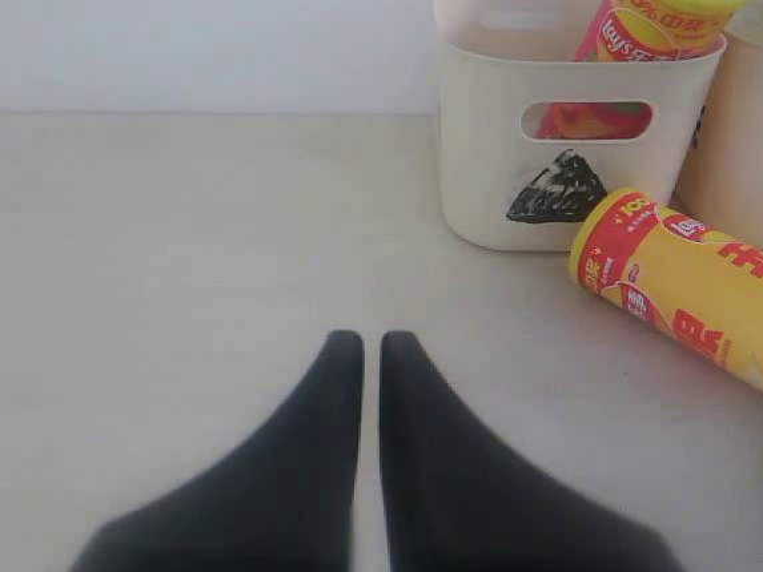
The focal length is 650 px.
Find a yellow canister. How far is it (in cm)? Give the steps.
Pixel: (703, 309)
Edges: (682, 343), (742, 242)
Span in the image = √((742 - 682)² + (343 - 242)²) = 117 px
Actual span ≈ 6.3 cm
Distance = focal length · actual span / span in the image = 650 · 6.3 / 117 = 35.0 cm
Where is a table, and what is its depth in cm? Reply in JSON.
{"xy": [159, 269], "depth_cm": 46.1}
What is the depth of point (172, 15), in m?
0.63
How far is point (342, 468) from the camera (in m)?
0.07
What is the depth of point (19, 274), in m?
0.46
